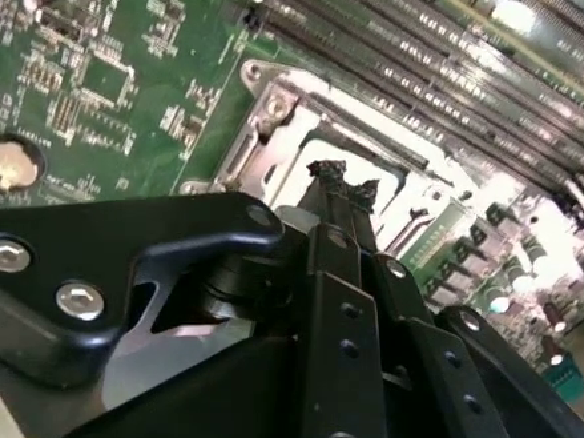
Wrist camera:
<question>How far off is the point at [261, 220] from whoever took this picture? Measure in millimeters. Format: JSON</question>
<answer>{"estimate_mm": 113}</answer>
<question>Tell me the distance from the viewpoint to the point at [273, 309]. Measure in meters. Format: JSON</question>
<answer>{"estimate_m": 0.110}</answer>
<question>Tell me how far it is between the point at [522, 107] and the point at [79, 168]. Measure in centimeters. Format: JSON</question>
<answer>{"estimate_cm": 16.8}</answer>
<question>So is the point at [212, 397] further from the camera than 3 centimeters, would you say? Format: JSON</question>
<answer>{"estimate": true}</answer>
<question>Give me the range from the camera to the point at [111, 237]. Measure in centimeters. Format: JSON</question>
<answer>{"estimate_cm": 8.6}</answer>
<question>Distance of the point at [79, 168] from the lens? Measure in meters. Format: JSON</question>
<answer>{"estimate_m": 0.211}</answer>
